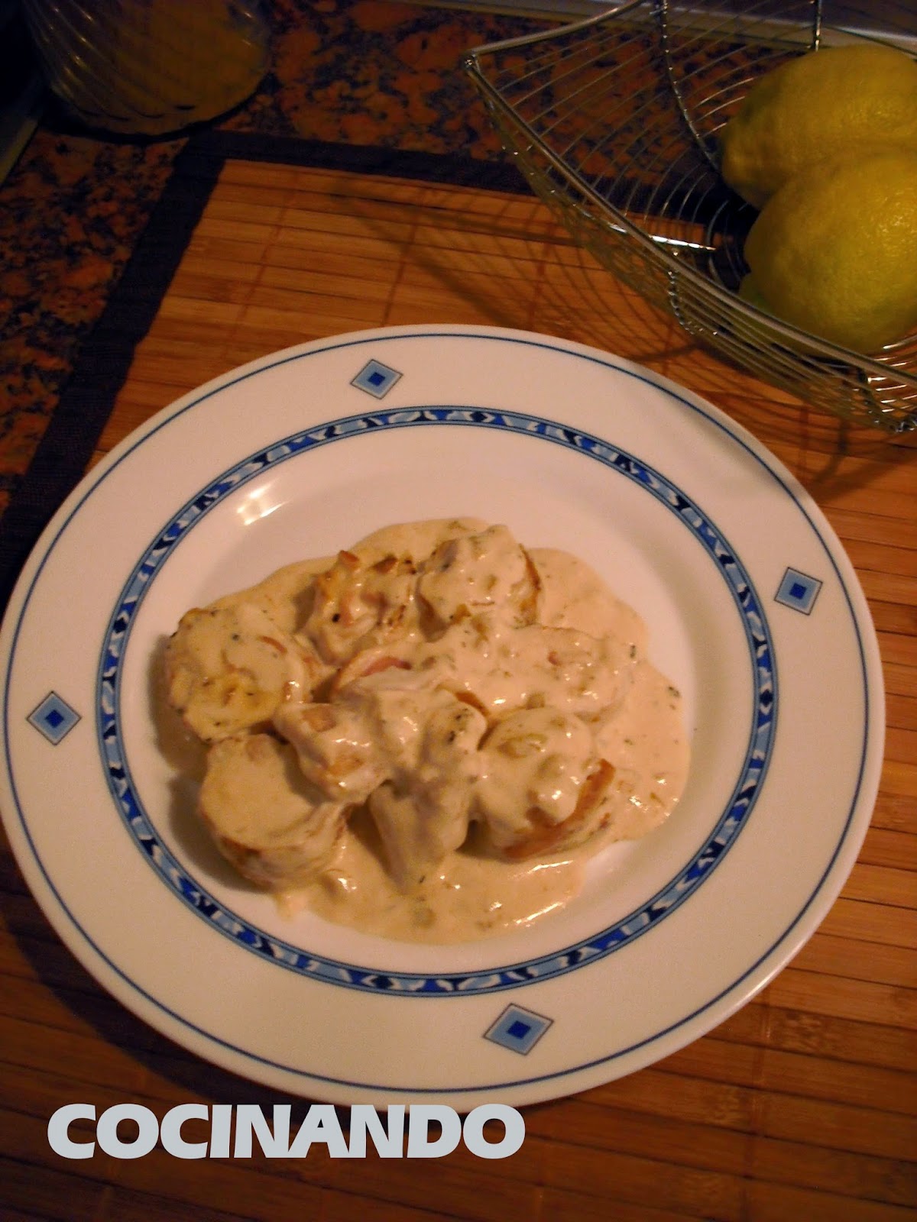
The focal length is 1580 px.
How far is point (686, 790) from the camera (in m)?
0.487
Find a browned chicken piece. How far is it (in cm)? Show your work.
Pixel: (268, 812)
Edge pixels: (219, 742), (313, 877)
Size in pixels = sqrt((313 - 219)^2 + (877 - 742)^2) = 165 px
Real size: about 4.8 cm
Distance from the camera = focal length * real size / size in pixels = 1580 * 4.8 / 165 = 46.0 cm
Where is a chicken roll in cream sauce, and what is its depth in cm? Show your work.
Pixel: (426, 731)
Edge pixels: (187, 724), (686, 738)
Size in pixels = sqrt((686 - 187)^2 + (738 - 724)^2) = 499 px
Real size: about 15.0 cm
Distance from the camera = focal length * real size / size in pixels = 1580 * 15.0 / 499 = 47.5 cm
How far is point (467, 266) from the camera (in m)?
0.609
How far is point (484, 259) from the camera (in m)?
0.611
